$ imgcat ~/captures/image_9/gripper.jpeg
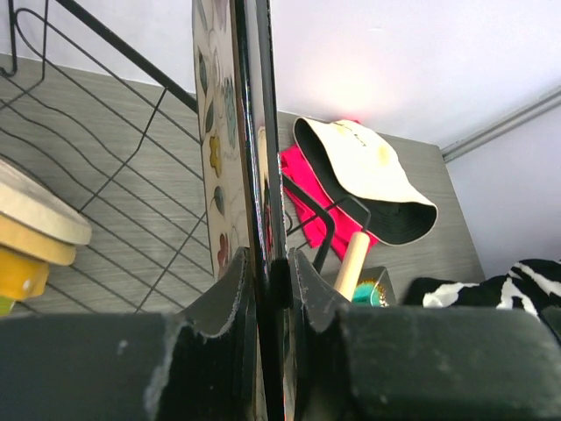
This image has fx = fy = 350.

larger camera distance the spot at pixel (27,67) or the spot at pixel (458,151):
spot at pixel (458,151)
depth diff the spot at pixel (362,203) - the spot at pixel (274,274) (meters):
0.502
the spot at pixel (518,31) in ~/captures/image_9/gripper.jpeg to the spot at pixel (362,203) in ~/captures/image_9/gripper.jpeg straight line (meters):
0.367
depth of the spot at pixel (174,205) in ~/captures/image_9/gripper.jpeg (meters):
0.458
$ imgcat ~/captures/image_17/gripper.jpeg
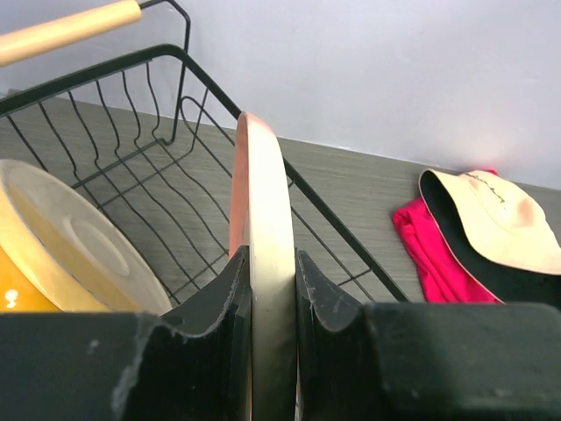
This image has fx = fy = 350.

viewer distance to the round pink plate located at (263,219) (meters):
0.112
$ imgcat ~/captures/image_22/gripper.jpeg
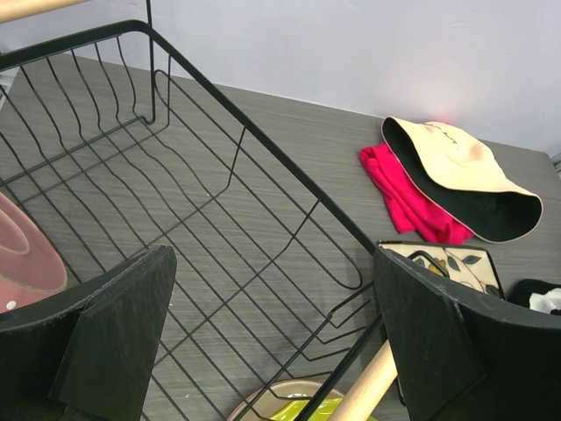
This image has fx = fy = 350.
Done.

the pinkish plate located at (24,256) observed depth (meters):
0.307
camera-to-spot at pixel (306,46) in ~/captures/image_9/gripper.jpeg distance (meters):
0.496
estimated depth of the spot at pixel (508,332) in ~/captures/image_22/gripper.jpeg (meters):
0.063
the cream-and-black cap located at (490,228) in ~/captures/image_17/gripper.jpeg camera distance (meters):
0.544
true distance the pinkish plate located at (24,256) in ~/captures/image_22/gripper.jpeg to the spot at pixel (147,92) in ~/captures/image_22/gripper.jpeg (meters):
0.331
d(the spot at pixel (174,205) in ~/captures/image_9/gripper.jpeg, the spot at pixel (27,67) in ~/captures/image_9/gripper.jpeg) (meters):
0.242
